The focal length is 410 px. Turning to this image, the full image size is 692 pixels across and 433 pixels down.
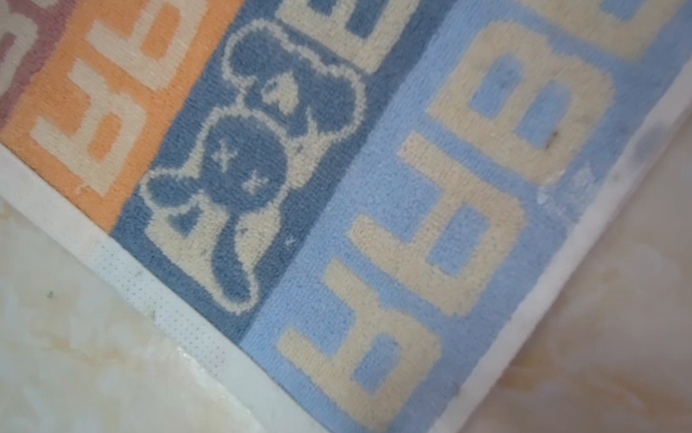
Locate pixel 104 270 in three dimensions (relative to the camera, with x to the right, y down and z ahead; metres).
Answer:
(-0.090, 0.019, 0.155)

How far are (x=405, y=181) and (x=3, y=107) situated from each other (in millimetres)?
163

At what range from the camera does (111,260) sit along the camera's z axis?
0.154 m

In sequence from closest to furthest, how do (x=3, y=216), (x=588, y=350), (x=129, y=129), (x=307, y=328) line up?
(x=588, y=350)
(x=307, y=328)
(x=129, y=129)
(x=3, y=216)

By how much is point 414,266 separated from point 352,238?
21 mm

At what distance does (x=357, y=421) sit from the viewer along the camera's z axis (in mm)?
125

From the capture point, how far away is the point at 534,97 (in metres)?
0.120

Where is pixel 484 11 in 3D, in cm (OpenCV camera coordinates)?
(4.0, -5.5, 12.4)

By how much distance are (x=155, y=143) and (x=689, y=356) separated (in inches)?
6.89

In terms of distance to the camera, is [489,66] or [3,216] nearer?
[489,66]

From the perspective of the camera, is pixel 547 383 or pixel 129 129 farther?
pixel 129 129

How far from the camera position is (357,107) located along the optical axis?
0.131 metres

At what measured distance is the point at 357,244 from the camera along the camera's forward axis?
0.127m

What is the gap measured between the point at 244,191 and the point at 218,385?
0.063m

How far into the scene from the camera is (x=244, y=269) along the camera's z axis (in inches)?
5.35

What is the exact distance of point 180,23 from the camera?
15.2 cm

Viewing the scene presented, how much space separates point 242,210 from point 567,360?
0.355 feet

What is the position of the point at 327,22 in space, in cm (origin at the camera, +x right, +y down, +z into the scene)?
(-0.6, -5.8, 13.8)

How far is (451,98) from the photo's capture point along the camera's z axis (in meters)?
0.124

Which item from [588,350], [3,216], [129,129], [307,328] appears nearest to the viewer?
[588,350]

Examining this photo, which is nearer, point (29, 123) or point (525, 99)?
point (525, 99)

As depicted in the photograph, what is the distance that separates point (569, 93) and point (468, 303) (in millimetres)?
63

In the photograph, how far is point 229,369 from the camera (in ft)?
0.453
